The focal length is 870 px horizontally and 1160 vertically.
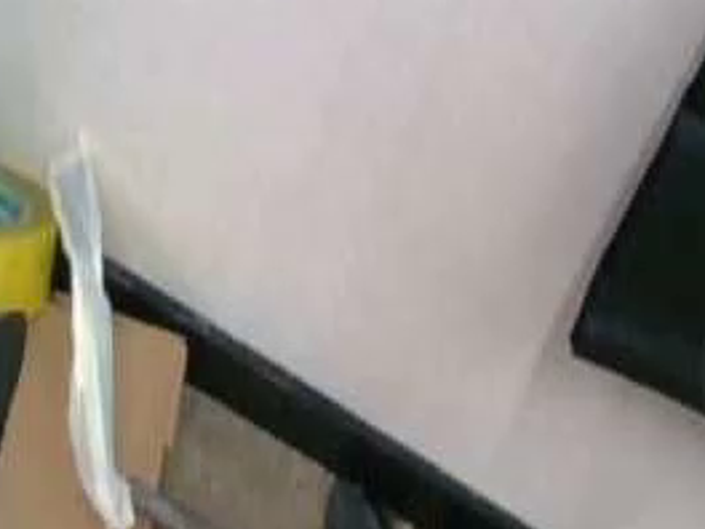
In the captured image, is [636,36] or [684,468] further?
[684,468]

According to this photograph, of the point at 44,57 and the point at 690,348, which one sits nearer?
the point at 690,348

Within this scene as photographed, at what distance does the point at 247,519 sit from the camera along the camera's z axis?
0.613m

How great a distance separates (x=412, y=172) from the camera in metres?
0.522

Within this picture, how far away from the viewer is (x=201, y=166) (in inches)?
22.31

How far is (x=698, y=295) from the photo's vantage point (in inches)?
18.11

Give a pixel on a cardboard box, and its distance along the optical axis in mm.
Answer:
(44, 527), 495 mm

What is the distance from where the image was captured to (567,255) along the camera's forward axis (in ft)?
1.695

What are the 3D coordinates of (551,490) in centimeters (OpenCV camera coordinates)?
(13.7, 11.8, 60.7)

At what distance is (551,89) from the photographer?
0.473 metres

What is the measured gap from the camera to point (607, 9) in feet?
1.461

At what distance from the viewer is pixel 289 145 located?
540 millimetres

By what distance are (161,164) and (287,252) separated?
0.309ft

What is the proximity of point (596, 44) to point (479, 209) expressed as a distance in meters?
0.101

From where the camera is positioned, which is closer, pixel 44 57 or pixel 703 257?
pixel 703 257

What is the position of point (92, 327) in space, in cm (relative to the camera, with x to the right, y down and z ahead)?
(-16.1, 2.9, 52.5)

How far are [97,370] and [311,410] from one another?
172 millimetres

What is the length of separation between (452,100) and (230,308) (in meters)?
0.208
